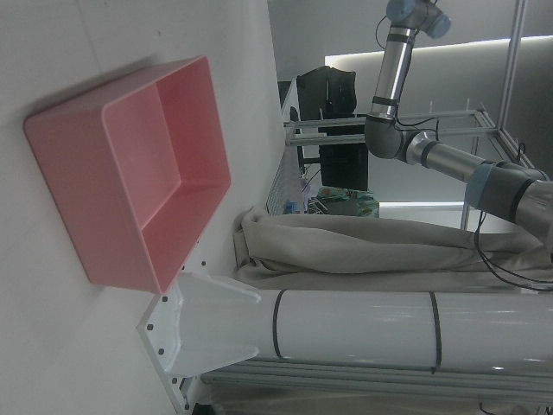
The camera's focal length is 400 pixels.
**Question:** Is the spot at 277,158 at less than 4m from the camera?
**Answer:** yes

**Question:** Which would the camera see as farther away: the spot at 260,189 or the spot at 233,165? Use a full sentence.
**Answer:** From the camera's viewpoint, the farther of the spot at 260,189 and the spot at 233,165 is the spot at 260,189.

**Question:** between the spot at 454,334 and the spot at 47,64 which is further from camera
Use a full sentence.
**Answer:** Of the pair the spot at 454,334 and the spot at 47,64, the one farther out is the spot at 454,334.

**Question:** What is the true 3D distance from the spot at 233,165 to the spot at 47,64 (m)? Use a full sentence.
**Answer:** The 3D distance between the spot at 233,165 and the spot at 47,64 comes to 0.661m.

